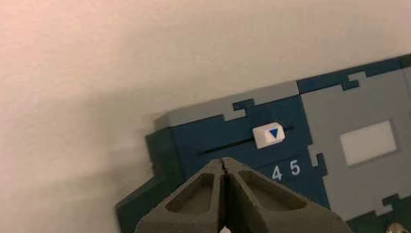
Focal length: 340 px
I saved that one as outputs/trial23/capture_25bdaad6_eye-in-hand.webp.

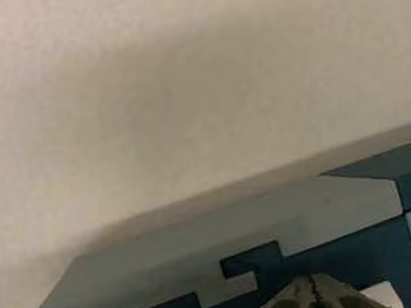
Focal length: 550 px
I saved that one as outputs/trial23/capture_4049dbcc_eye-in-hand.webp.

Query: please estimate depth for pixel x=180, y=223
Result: 8.6 inches
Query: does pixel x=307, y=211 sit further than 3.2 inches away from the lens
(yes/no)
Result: yes
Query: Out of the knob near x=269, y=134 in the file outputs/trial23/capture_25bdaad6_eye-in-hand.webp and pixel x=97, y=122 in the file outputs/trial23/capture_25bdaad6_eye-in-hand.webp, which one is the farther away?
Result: pixel x=97, y=122 in the file outputs/trial23/capture_25bdaad6_eye-in-hand.webp
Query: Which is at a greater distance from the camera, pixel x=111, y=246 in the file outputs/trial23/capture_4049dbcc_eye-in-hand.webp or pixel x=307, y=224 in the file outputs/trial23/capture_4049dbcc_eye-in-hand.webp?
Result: pixel x=111, y=246 in the file outputs/trial23/capture_4049dbcc_eye-in-hand.webp
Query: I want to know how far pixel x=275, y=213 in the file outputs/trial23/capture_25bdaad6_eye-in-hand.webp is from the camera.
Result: 3.4 inches
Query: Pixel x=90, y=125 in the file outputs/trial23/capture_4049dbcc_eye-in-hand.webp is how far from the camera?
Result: 9.0 inches
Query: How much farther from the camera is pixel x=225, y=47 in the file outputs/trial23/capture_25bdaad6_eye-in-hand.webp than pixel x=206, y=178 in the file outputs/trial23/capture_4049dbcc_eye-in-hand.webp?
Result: 4.1 inches
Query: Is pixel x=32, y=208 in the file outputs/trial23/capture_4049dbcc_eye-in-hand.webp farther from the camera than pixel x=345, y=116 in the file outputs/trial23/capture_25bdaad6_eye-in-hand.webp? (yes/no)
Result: no
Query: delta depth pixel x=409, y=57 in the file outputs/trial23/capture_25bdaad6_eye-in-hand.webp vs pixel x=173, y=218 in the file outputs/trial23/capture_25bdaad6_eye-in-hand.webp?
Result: 7.9 inches
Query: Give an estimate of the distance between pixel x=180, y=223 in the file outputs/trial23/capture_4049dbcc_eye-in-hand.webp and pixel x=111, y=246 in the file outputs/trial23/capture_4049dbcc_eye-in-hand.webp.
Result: 1.1 inches
